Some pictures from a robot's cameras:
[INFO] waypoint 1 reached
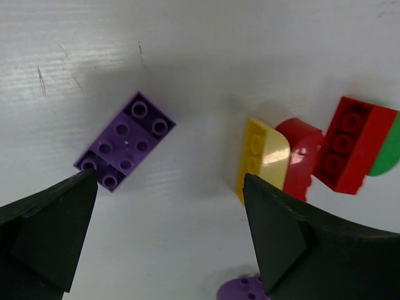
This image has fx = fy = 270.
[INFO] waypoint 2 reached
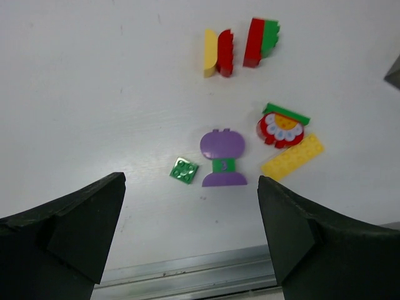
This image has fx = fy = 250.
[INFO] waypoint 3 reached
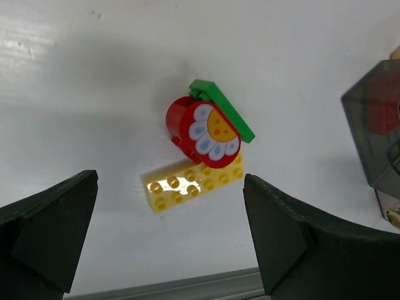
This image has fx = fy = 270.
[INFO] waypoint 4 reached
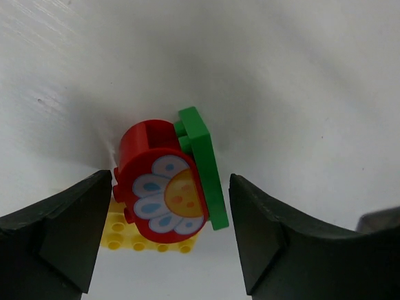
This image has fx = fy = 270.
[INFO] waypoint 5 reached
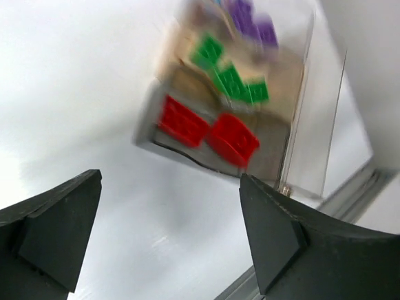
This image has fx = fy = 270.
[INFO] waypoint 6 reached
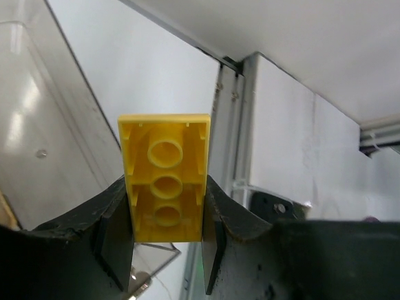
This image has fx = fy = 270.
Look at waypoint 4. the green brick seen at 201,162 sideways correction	1.6 centimeters to the right
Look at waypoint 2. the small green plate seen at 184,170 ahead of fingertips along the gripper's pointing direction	12.4 centimeters
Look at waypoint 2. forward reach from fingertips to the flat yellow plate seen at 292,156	14.4 centimeters
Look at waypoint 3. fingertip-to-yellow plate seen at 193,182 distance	10.0 centimeters
